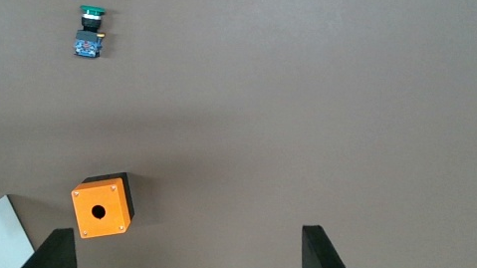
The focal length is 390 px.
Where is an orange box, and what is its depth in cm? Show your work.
Location: (103, 200)
Endpoints: (97, 177), (109, 234)
Size in the image = √((109 − 97)² + (234 − 177)²) = 58 px
Actual size ≈ 9.1 cm
Depth = focal length × actual size / size in the image = 390 × 9.1 / 58 = 61.2 cm
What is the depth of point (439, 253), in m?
0.645
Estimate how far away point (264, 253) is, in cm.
65.5
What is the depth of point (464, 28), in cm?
60.3
